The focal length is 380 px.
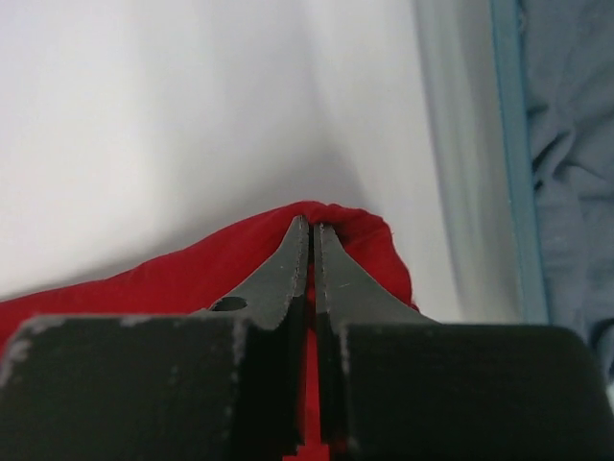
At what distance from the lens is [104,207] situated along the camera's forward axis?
0.775 ft

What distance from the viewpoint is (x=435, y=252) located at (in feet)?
0.782
